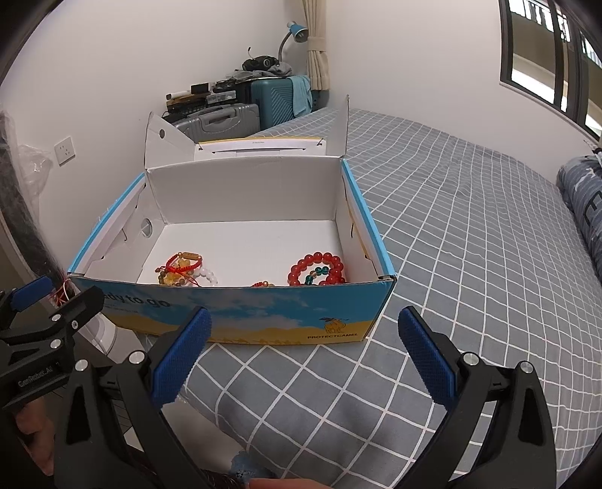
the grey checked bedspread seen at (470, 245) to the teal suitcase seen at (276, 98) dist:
40.6 inches.
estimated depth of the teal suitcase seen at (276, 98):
37.6 inches.
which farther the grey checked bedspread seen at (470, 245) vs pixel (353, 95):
Pixel (353, 95).
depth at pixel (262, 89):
35.0 inches.
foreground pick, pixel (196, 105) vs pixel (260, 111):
Pixel (196, 105).
